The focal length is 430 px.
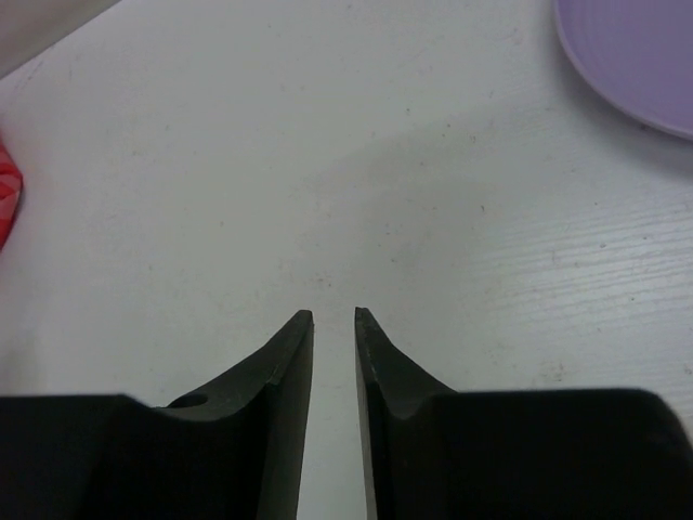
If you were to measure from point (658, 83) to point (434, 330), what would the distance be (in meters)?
0.170

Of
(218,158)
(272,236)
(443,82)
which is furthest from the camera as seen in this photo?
(218,158)

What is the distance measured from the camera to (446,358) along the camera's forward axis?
0.766ft

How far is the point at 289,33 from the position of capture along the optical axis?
1.124 ft

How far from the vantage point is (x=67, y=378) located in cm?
37.5

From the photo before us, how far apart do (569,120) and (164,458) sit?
0.255m

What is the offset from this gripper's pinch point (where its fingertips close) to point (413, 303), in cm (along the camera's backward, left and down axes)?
(-9.9, -4.2, 0.4)

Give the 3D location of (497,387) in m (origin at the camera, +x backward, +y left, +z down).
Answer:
(-0.219, -0.076, 0.064)

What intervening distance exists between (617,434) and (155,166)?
413mm

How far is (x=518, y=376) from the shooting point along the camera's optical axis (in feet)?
0.706

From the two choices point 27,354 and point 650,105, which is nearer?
point 650,105

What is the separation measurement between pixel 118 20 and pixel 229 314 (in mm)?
392

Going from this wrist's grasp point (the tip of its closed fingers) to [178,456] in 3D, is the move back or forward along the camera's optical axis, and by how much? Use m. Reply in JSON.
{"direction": "back", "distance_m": 0.108}

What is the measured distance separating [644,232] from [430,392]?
0.605ft

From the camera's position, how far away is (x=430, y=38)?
0.927ft

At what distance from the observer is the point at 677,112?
0.206m

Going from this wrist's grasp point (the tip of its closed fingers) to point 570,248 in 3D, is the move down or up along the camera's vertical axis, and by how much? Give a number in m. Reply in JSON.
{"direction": "up", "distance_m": 0.027}

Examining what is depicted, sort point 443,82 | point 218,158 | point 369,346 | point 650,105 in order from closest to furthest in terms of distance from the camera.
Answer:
point 369,346 → point 650,105 → point 443,82 → point 218,158

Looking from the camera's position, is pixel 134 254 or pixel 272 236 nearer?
pixel 272 236

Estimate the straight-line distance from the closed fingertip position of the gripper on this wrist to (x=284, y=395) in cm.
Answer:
6.9

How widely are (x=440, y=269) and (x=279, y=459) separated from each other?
0.184 m

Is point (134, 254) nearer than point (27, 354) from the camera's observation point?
Yes

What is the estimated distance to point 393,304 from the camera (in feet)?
0.832

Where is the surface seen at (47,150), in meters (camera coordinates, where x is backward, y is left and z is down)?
(-0.482, 0.344, -0.129)

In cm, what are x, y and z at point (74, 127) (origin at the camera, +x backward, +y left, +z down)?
(-46.5, 30.1, -14.9)

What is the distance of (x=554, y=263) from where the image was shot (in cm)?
21.9

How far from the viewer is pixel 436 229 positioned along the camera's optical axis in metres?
0.252
